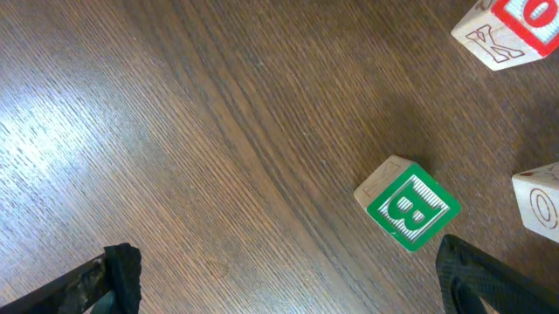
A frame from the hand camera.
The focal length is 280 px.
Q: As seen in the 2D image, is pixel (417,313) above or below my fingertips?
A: Below.
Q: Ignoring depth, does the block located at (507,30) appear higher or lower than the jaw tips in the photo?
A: Higher.
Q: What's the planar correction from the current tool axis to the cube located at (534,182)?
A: 123 millimeters right; 2 millimeters up.
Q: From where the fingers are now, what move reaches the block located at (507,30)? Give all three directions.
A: 96 millimeters right; 69 millimeters up; 59 millimeters forward.
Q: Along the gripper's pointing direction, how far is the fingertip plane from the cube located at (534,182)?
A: Around 46 millimeters.
